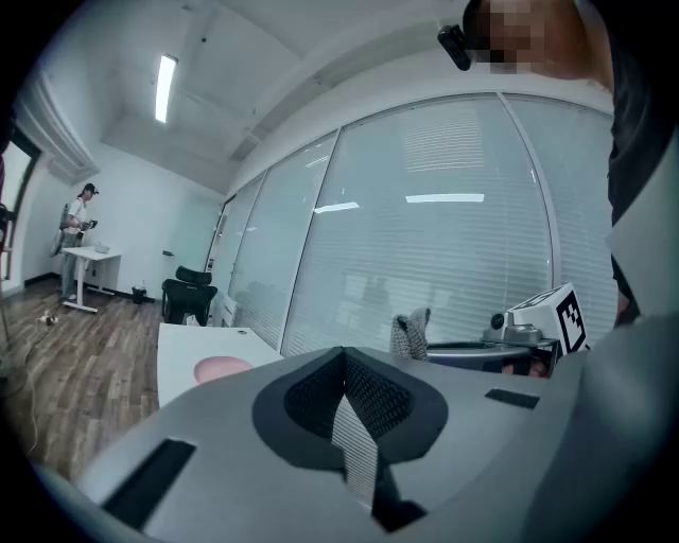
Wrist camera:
Which sits closer to the camera, the point at (237,221) or the point at (447,305), in this frame? Reply in plain English.

The closer one is the point at (447,305).

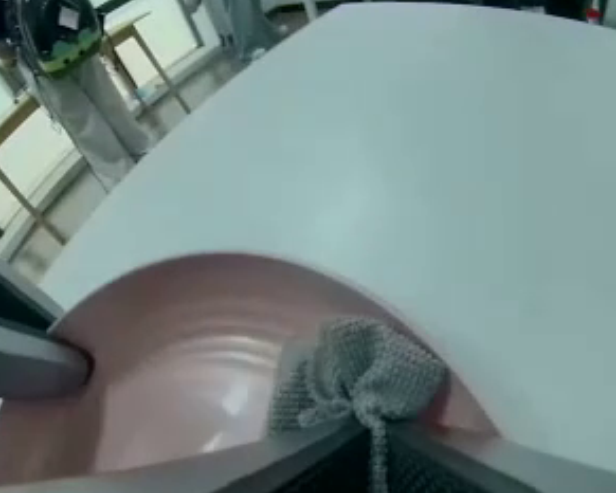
Which sits closer to the camera, the plate @ (172,362) or the grey knitted cloth @ (352,377), in this frame? Reply in plain English.

The closer one is the grey knitted cloth.

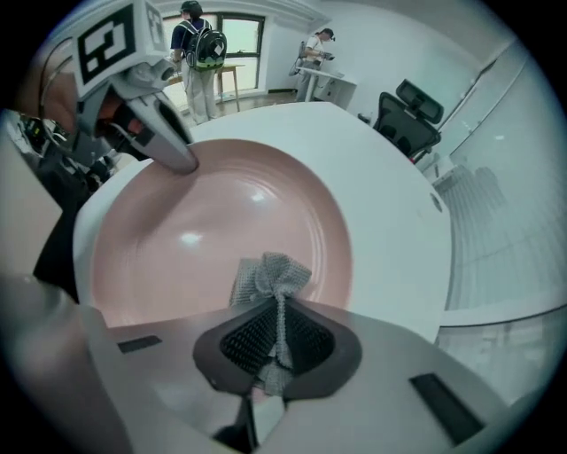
Which sits closer to the camera, the point at (323,234) or the point at (198,137), in this frame? Reply in plain English.

The closer one is the point at (323,234).

